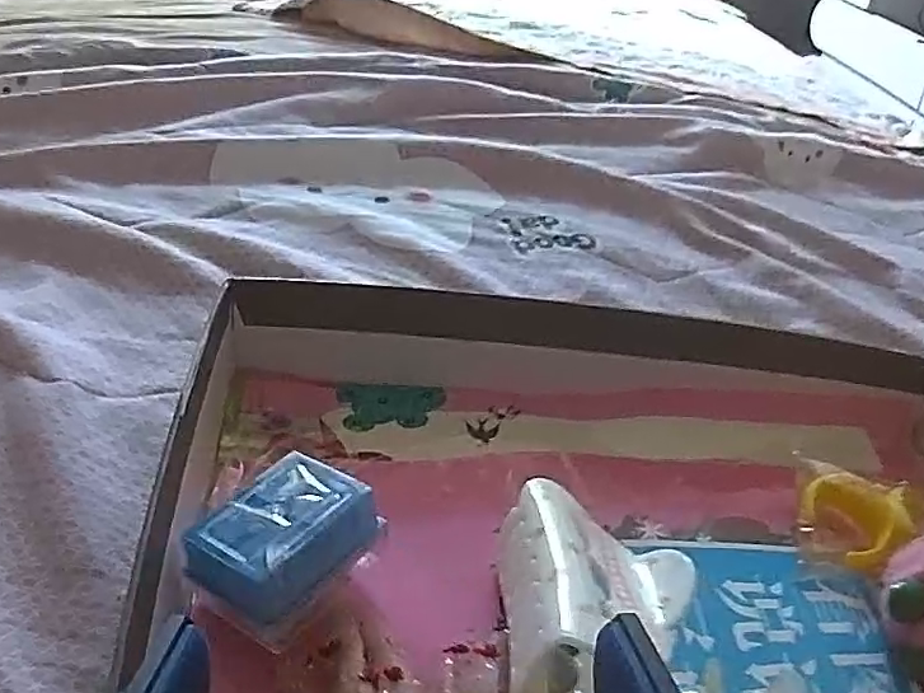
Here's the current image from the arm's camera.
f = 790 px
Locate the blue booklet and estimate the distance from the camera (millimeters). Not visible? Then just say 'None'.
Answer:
(x=781, y=638), 204 mm
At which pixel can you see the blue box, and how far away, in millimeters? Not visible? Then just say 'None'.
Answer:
(x=281, y=549), 177 mm
